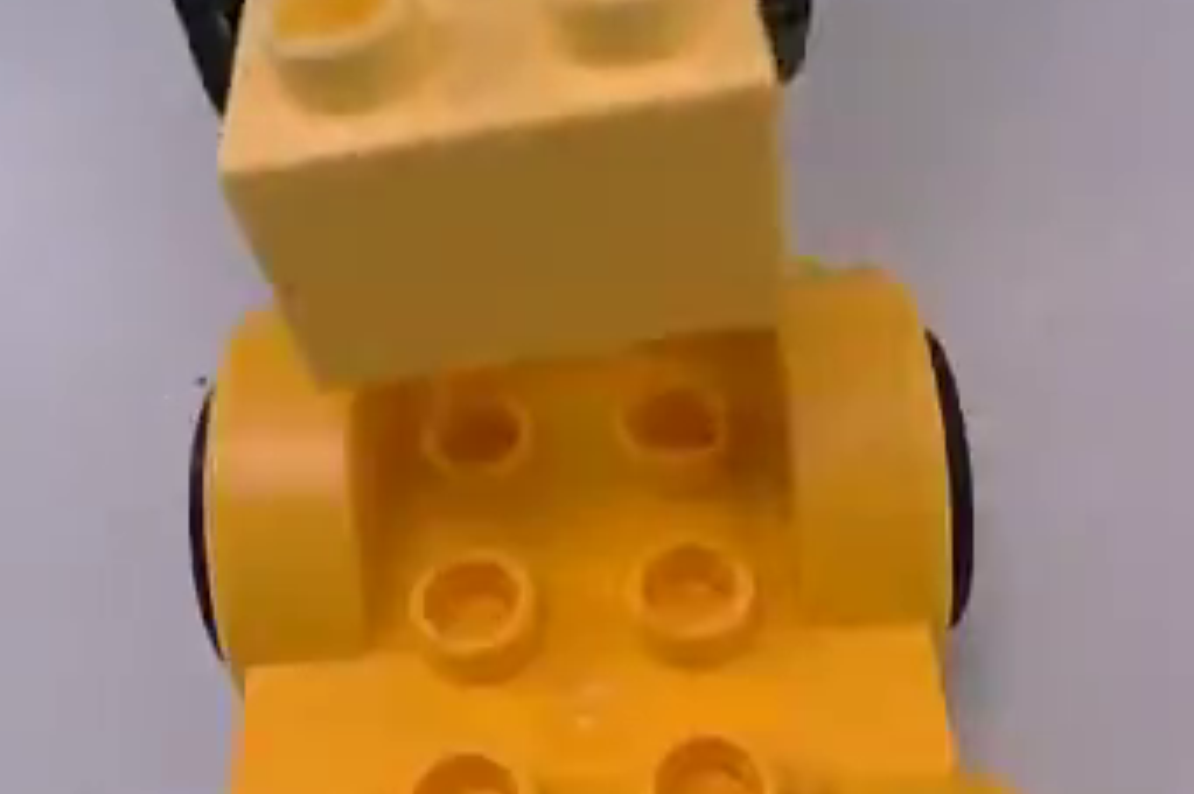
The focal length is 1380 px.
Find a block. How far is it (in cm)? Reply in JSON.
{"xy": [505, 131], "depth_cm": 7.7}
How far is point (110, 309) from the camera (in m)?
0.169
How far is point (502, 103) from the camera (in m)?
0.077
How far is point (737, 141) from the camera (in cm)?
7.8
